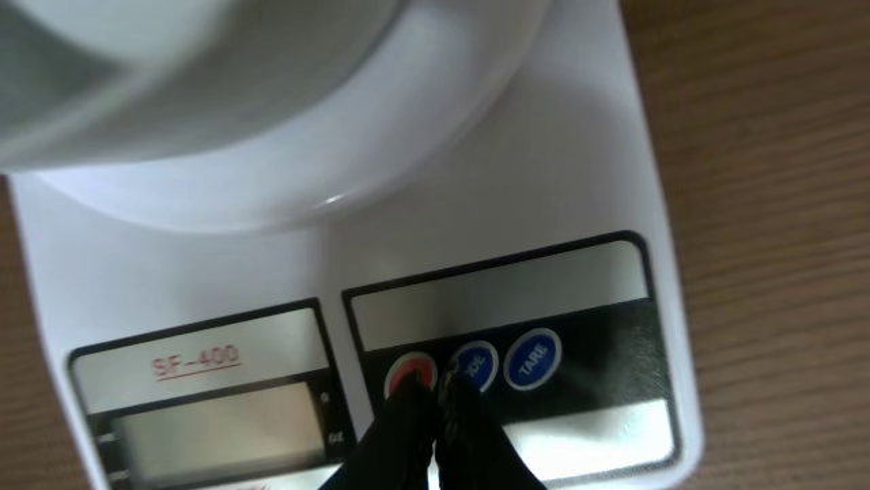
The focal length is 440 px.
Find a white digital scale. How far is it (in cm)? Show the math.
Location: (234, 342)
Endpoints: (48, 364), (669, 232)
Span in the image = sqrt((669 - 48)^2 + (364 - 232)^2) = 635 px
Actual span: about 15.2 cm
Depth = focal length * actual span / span in the image = 440 * 15.2 / 635 = 10.5 cm
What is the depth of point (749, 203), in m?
0.111
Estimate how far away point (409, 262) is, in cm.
9.9
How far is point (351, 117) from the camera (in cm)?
9.2
